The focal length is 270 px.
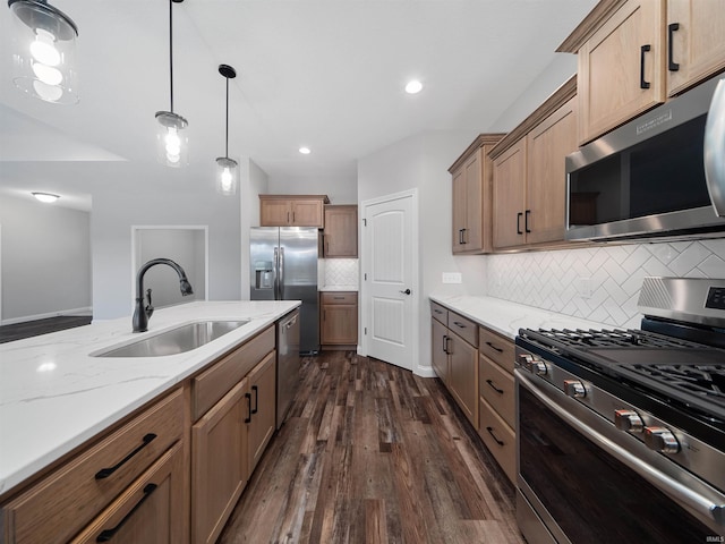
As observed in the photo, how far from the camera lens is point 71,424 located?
0.57 meters

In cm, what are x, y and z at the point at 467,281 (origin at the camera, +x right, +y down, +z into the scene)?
(120, 11, 312)

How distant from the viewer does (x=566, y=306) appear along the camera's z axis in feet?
6.08

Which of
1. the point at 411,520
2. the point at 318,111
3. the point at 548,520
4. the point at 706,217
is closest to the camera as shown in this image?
the point at 706,217

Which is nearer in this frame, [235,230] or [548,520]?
[548,520]

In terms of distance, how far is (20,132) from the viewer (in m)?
3.61

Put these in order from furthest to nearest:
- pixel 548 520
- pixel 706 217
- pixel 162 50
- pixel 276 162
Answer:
pixel 276 162 > pixel 162 50 > pixel 548 520 > pixel 706 217

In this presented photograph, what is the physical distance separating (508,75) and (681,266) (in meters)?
1.95

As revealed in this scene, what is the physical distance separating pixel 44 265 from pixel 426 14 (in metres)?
9.01

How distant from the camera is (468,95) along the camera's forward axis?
8.36 ft

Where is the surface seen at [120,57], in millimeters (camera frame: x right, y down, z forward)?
(-1857, -1648, 2098)

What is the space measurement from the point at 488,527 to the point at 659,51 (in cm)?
208

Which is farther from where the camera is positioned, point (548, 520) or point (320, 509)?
point (320, 509)

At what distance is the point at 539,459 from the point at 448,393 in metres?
1.63

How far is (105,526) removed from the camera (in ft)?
2.03

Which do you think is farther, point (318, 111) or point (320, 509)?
point (318, 111)

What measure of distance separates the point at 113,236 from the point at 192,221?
1526 millimetres

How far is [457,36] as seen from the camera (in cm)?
189

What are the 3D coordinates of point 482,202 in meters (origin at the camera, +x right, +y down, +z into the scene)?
(1.06, -0.62, 2.43)

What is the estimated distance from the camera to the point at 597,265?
1.63 metres

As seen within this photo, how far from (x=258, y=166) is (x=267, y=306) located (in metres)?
2.96

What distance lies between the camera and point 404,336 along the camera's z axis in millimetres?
3320

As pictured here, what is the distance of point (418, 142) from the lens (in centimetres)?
323
